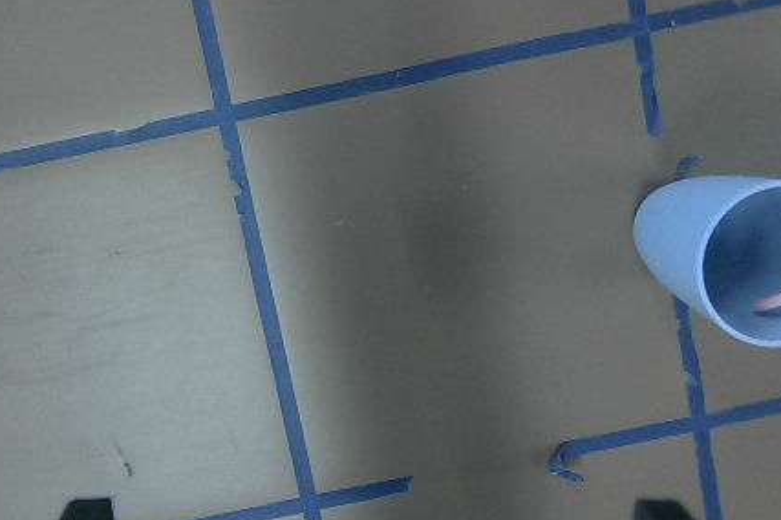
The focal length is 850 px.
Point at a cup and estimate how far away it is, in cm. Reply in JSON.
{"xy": [743, 266], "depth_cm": 47.4}
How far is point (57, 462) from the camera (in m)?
0.51
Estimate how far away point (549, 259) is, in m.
0.50
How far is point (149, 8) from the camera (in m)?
0.48
